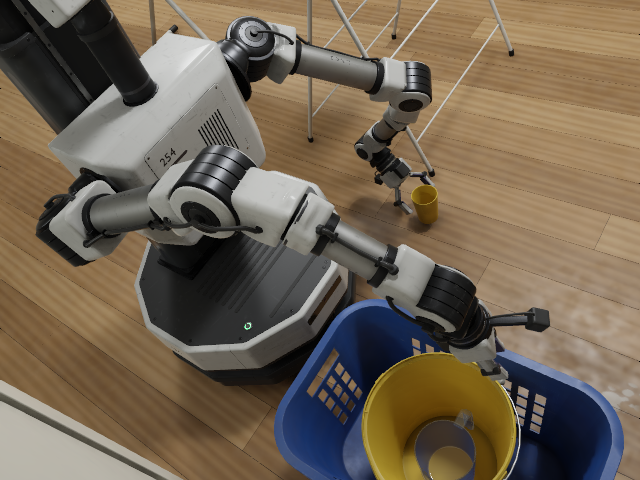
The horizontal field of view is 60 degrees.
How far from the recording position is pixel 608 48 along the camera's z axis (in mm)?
1839

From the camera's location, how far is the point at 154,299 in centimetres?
139.3

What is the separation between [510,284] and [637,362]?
1.090 ft

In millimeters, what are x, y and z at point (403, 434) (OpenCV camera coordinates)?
(187, 436, 1240)

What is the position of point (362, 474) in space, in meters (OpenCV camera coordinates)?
(0.096, 0.530, 1.250)

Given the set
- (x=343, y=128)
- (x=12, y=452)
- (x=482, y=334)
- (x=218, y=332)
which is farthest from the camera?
(x=343, y=128)

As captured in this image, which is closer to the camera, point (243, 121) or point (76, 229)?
point (76, 229)

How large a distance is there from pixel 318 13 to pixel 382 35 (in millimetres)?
394

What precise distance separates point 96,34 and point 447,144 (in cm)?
119.6

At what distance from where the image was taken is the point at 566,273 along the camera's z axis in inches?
55.36

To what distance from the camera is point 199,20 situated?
8.957ft

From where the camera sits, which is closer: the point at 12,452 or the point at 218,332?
the point at 12,452

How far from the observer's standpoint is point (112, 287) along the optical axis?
1816mm

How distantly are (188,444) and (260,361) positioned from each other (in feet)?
1.091

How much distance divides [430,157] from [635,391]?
88.6 centimetres

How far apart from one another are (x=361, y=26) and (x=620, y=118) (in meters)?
1.115

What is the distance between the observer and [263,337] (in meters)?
1.242

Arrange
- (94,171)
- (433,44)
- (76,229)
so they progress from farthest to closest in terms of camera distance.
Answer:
(433,44) → (94,171) → (76,229)

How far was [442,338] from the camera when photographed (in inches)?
27.56

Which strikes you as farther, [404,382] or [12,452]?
[404,382]

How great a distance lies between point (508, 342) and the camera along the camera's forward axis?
134.2cm

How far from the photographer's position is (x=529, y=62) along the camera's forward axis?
6.245ft

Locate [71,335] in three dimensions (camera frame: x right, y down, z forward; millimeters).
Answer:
(-783, 301, 1741)
